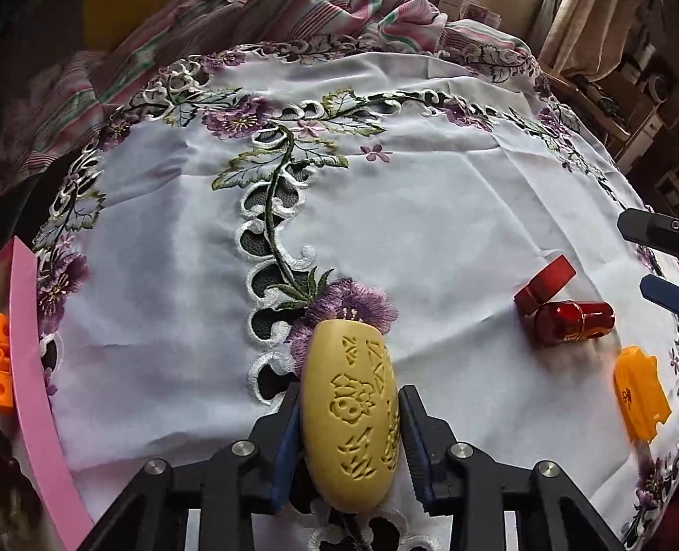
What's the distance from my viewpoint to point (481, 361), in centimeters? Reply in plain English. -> It's 13.7 centimetres away.
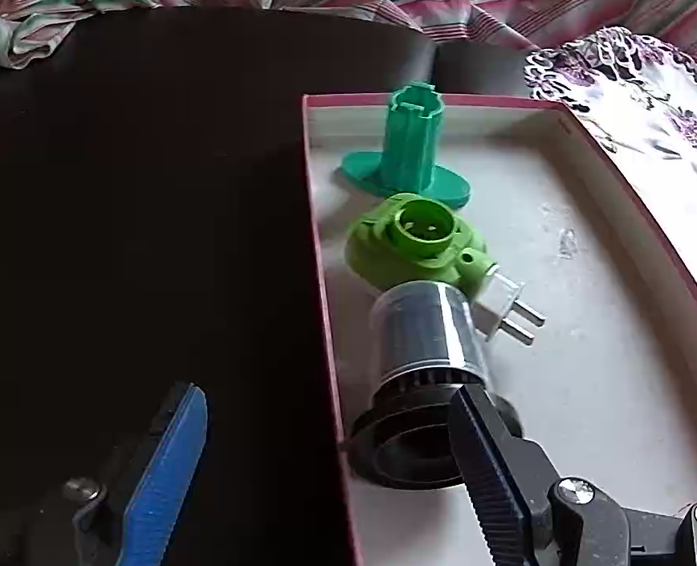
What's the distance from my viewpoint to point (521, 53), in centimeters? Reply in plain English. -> It's 44.3 centimetres away.
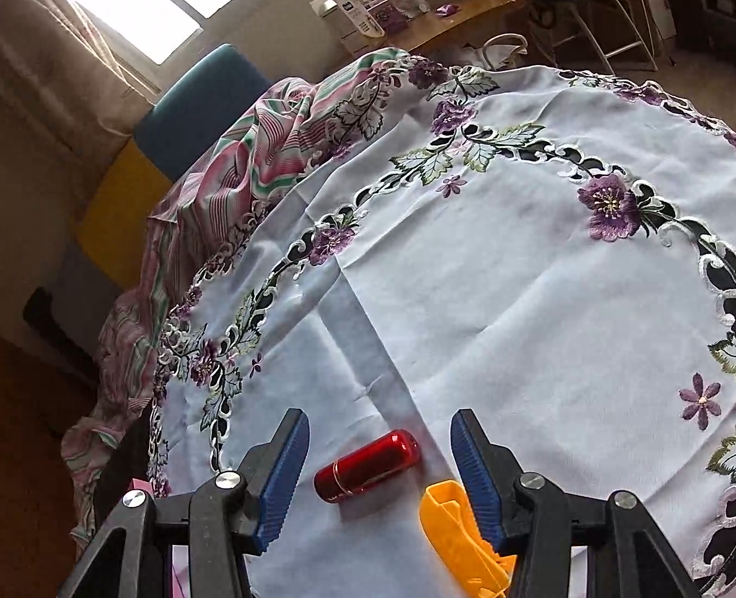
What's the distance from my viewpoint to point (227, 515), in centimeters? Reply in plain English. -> It's 6.0 centimetres away.
